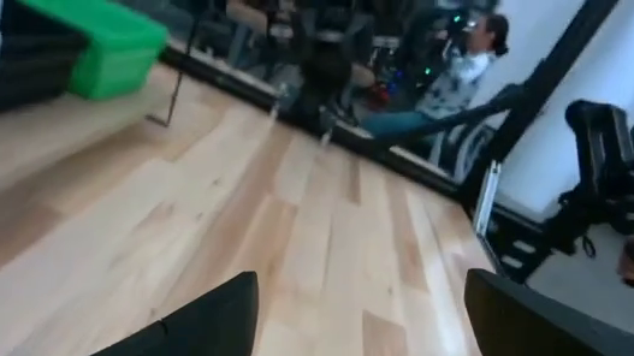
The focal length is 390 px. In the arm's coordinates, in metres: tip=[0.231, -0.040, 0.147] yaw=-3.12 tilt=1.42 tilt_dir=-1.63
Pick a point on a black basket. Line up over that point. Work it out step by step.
Black basket: at (42, 47)
Where the gripper would land: below the image
Offset right in the image: about -0.219 m
Offset up in the image: about 0.232 m
Image right, in the arm's axes = (cos(yaw), sin(yaw)) = (cos(-3.12), sin(-3.12)) = (-1.000, -0.022)
Image up, in the arm's axes = (-sin(yaw), cos(yaw)) = (0.022, -1.000)
Move = offset right * image right + offset up * image up = -0.219 * (-1.000, -0.022) + 0.232 * (0.022, -1.000) = (0.224, -0.227) m
New position = tip + move = (0.231, -0.040) + (0.224, -0.227) = (0.455, -0.267) m
Length of the move = sqrt(0.224^2 + (-0.227)^2) = 0.319 m
Lined up already (within 0.02 m)? 0.319 >= 0.02, so no
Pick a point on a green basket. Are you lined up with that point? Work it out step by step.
Green basket: at (128, 37)
Where the gripper would land: below the image
Offset right in the image: about -0.196 m
Offset up in the image: about 0.319 m
Image right, in the arm's axes = (cos(yaw), sin(yaw)) = (cos(-3.12), sin(-3.12)) = (-1.000, -0.022)
Image up, in the arm's axes = (-sin(yaw), cos(yaw)) = (0.022, -1.000)
Move = offset right * image right + offset up * image up = -0.196 * (-1.000, -0.022) + 0.319 * (0.022, -1.000) = (0.203, -0.315) m
New position = tip + move = (0.231, -0.040) + (0.203, -0.315) = (0.434, -0.355) m
Length of the move = sqrt(0.203^2 + (-0.315)^2) = 0.375 m
Lined up (within 0.02 m)? 0.375 >= 0.02, so no
